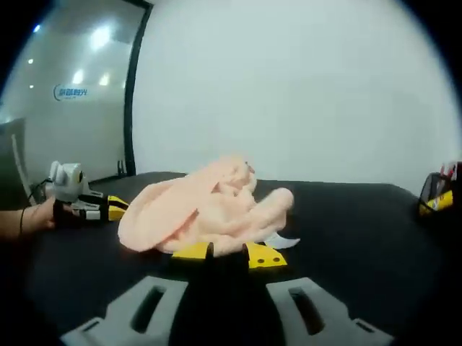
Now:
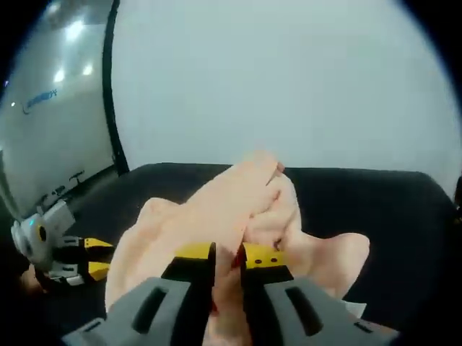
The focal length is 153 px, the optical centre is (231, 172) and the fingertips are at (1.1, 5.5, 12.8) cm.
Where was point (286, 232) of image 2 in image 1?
[241, 190]
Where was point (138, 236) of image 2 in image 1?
[153, 189]
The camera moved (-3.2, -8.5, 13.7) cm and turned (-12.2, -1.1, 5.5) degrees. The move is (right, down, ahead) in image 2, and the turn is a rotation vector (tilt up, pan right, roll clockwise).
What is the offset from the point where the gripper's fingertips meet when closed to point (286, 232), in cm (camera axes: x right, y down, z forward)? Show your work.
Match in image 1: (241, 190)
Lens distortion: small
Without the rotation = (241, 190) rotated by (12.2, 1.1, -5.5) degrees = (244, 156)
Disparity in y = 156 - 232 = -76 px
Pixels from centre = 156 - 172 = -16 px
Depth = (focal length * move down - pixels from centre * move ahead) / disparity = (153 * (-8.5) - (-16) * 13.7) / (-76) = (-1300.5 - (-219.2)) / (-76) = -1081.3 / (-76) = 14.2 cm
Right of the camera ≈ 5.7 cm
Down from the camera ≈ 6.2 cm
From the fingertips = (right, down, depth) - fingertips = (5.7, 6.2, 14.2) - (1.1, 5.5, 12.8) = (4.6, 0.7, 1.4) cm
Between the fingers? maybe
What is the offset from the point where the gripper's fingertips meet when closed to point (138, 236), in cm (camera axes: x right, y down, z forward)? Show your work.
Match in image 1: (153, 189)
Lens distortion: too large to triangulate
Depth by eye ≈ 13.5 cm
Right of the camera ≈ -10.3 cm
Down from the camera ≈ 7.1 cm
From the fingertips = (right, down, depth) - fingertips = (-10.3, 7.1, 13.5) - (1.1, 5.5, 12.8) = (-11.4, 1.6, 0.7) cm
Between the fingers? no
